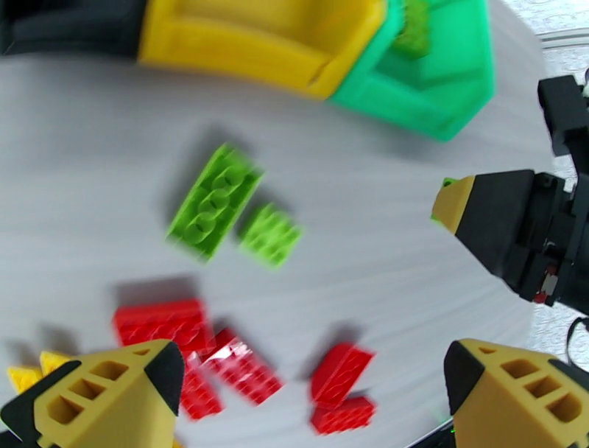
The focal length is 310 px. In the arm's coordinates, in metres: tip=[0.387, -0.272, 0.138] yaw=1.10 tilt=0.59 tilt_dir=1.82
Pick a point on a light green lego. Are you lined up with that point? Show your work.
Light green lego: at (271, 235)
Spot straight below the gripper: (222, 272)
Error right in the picture ≈ 0.029 m
Error up in the picture ≈ 0.027 m
Picture right, in the arm's axes = (cos(yaw), sin(yaw)) = (cos(1.10), sin(1.10)) = (0.454, 0.891)
Picture up, in the arm's axes = (-sin(yaw), cos(yaw)) = (-0.891, 0.454)
Move = error right * picture right + error up * picture up = 0.029 * (0.454, 0.891) + 0.027 * (-0.891, 0.454) = (-0.011, 0.038) m
New position = tip + move = (0.387, -0.272) + (-0.011, 0.038) = (0.376, -0.234) m
Distance to move = sqrt((-0.011)^2 + 0.038^2) = 0.040 m
Lined up (within 0.02 m)? 0.040 >= 0.02, so no
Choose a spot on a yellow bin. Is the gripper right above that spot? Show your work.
Yellow bin: at (217, 46)
Spot straight below the gripper: (222, 272)
Error right in the picture ≈ -0.014 m
Error up in the picture ≈ 0.134 m
Picture right, in the arm's axes = (cos(yaw), sin(yaw)) = (cos(1.10), sin(1.10)) = (0.454, 0.891)
Picture up, in the arm's axes = (-sin(yaw), cos(yaw)) = (-0.891, 0.454)
Move = error right * picture right + error up * picture up = -0.014 * (0.454, 0.891) + 0.134 * (-0.891, 0.454) = (-0.126, 0.048) m
New position = tip + move = (0.387, -0.272) + (-0.126, 0.048) = (0.261, -0.224) m
Distance to move = sqrt((-0.126)^2 + 0.048^2) = 0.135 m
Lined up (within 0.02 m)? 0.135 >= 0.02, so no
